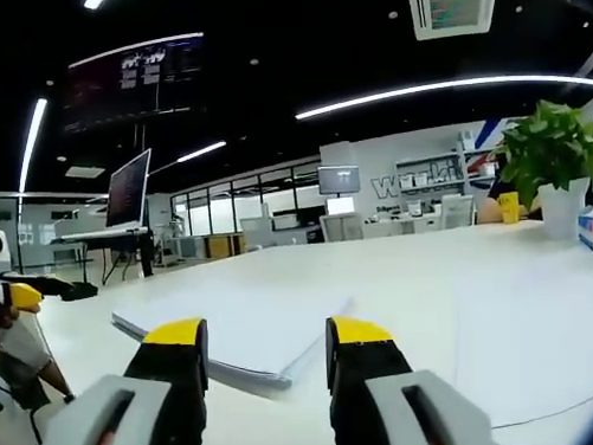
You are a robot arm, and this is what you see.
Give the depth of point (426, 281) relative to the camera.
37 centimetres
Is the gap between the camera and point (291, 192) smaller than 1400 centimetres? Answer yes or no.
yes
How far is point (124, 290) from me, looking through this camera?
49 centimetres
